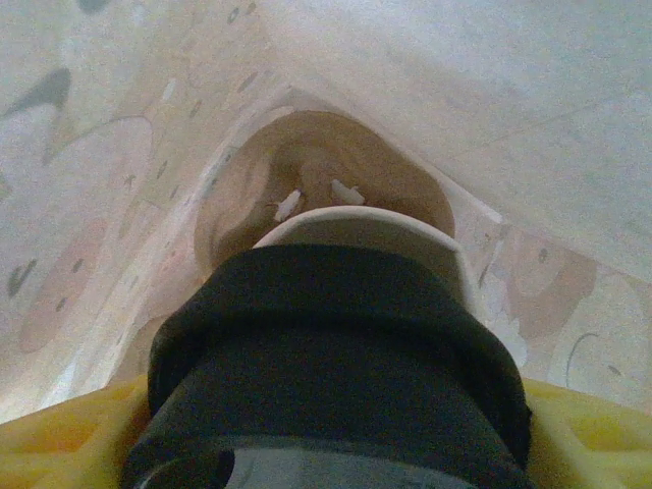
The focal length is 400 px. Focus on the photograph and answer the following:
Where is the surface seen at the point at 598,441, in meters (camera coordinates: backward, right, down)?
(-0.066, 0.046, 0.033)

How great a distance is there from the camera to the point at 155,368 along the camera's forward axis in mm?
72

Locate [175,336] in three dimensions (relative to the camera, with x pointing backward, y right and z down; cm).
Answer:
(-7.0, -2.6, 1.6)

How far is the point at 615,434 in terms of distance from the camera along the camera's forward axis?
0.069 meters

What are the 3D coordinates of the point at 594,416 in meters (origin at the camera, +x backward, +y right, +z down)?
(-0.069, 0.048, 0.030)

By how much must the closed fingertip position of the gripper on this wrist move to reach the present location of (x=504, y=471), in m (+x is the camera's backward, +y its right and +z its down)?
(0.040, 0.023, -0.005)

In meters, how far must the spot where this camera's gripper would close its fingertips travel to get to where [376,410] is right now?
0.040

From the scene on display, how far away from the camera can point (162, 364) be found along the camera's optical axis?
72mm

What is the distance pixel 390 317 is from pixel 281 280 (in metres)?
0.021

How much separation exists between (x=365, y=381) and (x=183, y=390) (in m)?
0.027

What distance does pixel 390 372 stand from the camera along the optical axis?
59 millimetres

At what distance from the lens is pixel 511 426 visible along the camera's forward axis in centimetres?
7.1

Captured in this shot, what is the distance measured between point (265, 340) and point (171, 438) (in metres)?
0.019

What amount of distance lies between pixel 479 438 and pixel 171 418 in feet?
0.142

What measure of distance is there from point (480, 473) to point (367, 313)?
1.06 inches

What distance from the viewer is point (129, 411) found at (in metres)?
0.075

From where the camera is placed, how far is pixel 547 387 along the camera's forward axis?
0.266 ft

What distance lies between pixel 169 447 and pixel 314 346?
2.4 cm

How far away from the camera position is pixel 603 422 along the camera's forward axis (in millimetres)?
69

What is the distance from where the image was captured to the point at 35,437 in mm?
69

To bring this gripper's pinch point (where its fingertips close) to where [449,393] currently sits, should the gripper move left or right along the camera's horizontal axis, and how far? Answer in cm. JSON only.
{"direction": "right", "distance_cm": 1.8}
